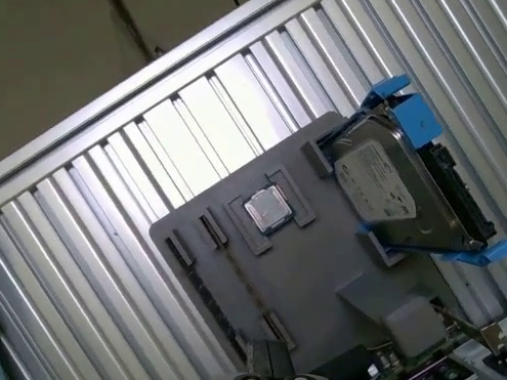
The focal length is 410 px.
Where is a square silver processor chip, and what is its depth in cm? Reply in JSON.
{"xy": [267, 207], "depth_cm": 36.0}
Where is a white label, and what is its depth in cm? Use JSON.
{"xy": [367, 175], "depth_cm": 29.5}
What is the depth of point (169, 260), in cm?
36.9
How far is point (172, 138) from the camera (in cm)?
37.7
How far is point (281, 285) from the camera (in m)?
0.373
